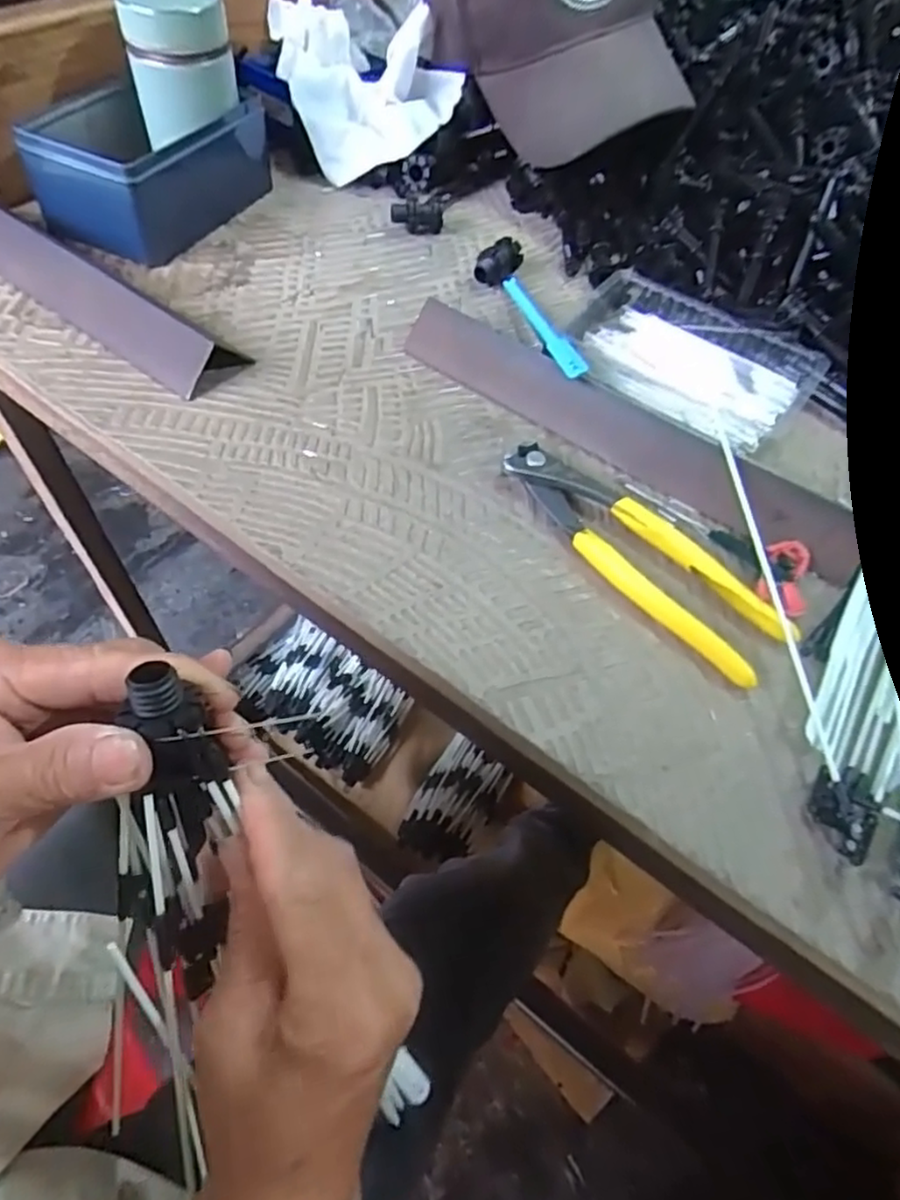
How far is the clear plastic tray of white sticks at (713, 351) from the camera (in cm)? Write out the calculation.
Edge pixels: (581, 312), (795, 410)
Physical span across the view ~ 14.4 cm
Span in pixels = sqrt((795 - 581)**2 + (410 - 312)**2) = 235 px
Focal length ~ 680 px
Depth = focal length * physical span / span in pixels = 680 * 14.4 / 235 = 41.7 cm
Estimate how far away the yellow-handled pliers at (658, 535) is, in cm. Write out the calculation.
Edge pixels: (503, 469), (755, 673)
Physical span across the view ~ 16.0 cm
Span in pixels = sqrt((755 - 503)**2 + (673 - 469)**2) = 324 px
Depth = focal length * physical span / span in pixels = 680 * 16.0 / 324 = 33.6 cm
